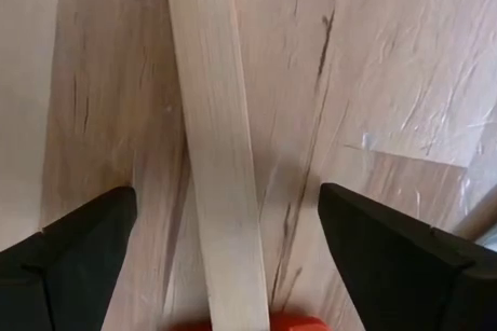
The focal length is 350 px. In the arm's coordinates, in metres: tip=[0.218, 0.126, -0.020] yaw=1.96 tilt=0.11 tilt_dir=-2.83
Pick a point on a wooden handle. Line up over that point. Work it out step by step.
Wooden handle: pixel (212, 148)
Spot straight below the gripper: (232, 195)
Offset right in the picture ≈ -0.006 m
Offset up in the picture ≈ 0.017 m
Picture right, in the arm's axes = (cos(yaw), sin(yaw)) = (cos(1.96), sin(1.96)) = (-0.379, 0.925)
Picture up, in the arm's axes = (-sin(yaw), cos(yaw)) = (-0.925, -0.379)
Move = offset right · picture right + offset up · picture up = -0.006 · (-0.379, 0.925) + 0.017 · (-0.925, -0.379) = (-0.013, -0.012) m
New position = tip + move = (0.218, 0.126) + (-0.013, -0.012) = (0.205, 0.114) m
Distance to move = √((-0.013)² + (-0.012)²) = 0.018 m
Already lined up (within 0.02 m)? 0.018 < 0.02, so yes
